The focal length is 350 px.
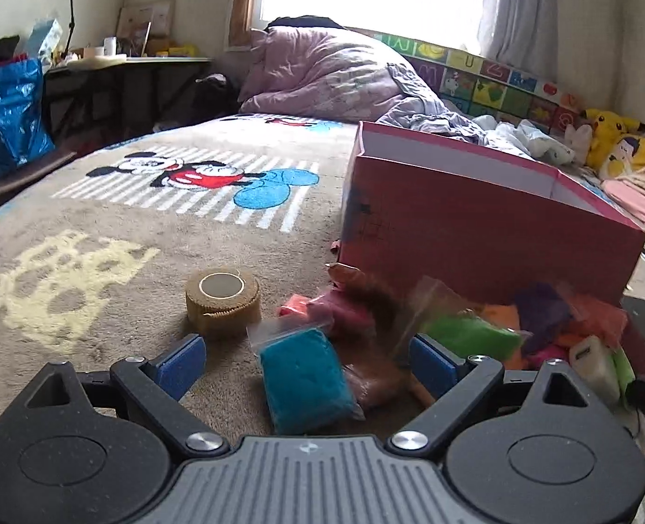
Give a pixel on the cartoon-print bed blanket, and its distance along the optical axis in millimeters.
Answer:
(77, 205), 337 millimeters

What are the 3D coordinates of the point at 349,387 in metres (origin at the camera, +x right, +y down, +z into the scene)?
(0.013, 0.060, 0.160)

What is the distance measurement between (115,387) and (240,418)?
9.1 centimetres

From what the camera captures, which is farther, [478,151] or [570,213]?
[478,151]

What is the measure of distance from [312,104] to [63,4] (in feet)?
4.492

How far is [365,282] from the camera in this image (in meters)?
0.210

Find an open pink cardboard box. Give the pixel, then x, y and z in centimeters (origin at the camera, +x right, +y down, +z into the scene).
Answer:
(474, 224), at (10.4, -2.5, 22.1)

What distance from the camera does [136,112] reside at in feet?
5.514

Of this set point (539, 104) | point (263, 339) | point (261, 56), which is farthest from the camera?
point (539, 104)

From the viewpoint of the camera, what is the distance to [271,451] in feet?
0.189

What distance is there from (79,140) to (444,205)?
73.32 inches

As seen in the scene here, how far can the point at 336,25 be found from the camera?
1248 millimetres

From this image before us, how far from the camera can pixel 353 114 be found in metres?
1.097

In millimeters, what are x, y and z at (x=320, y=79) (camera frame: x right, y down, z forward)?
(-1, -644, 1114)

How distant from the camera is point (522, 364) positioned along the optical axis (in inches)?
7.89

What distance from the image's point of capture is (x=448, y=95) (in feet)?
4.948

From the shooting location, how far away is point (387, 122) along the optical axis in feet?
3.478

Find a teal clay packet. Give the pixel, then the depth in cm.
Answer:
[306, 378], 15.9 cm

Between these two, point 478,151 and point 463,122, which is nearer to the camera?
point 478,151

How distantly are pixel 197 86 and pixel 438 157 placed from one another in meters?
1.470
